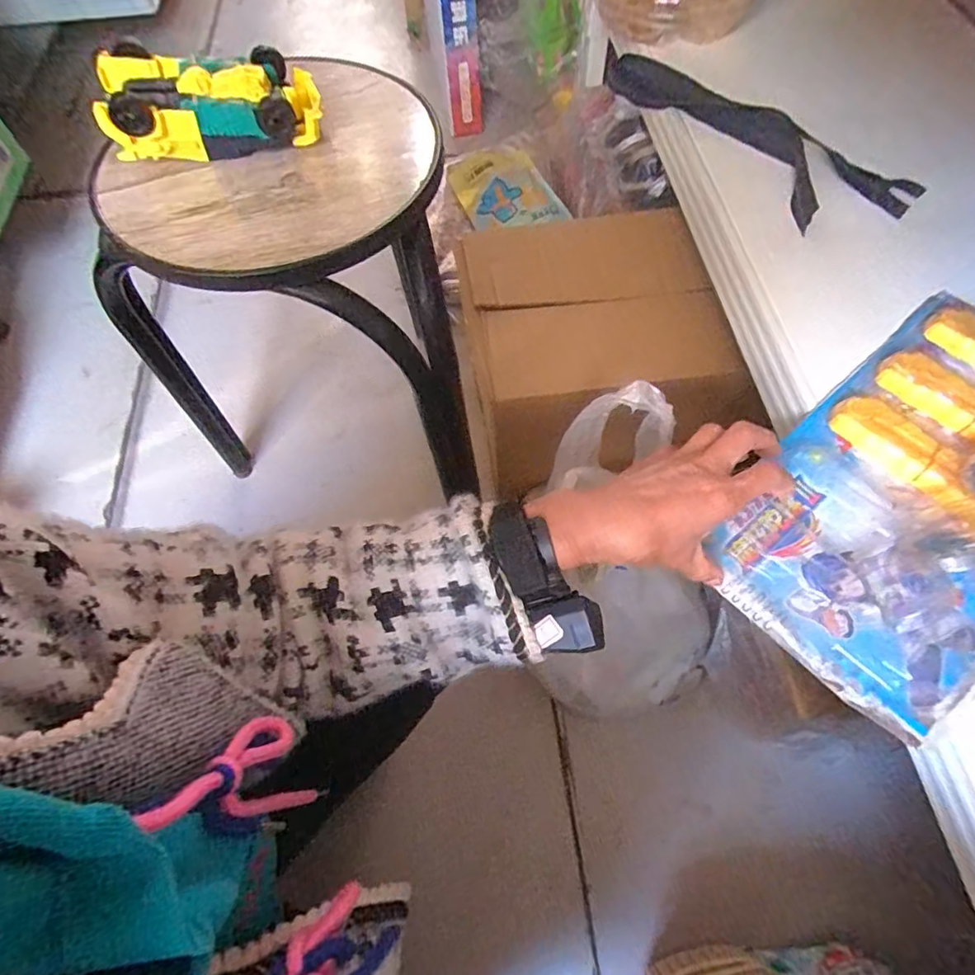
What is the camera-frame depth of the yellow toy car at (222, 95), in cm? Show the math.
Edge pixels: (92, 104), (324, 108)
Real span parallel to the image plane ≈ 18.3 cm
Span in pixels = √((324 - 92)² + (108 - 104)²) = 232 px
Focal length ≈ 540 px
Distance from the camera = focal length · real span / span in pixels = 540 · 18.3 / 232 = 42.6 cm
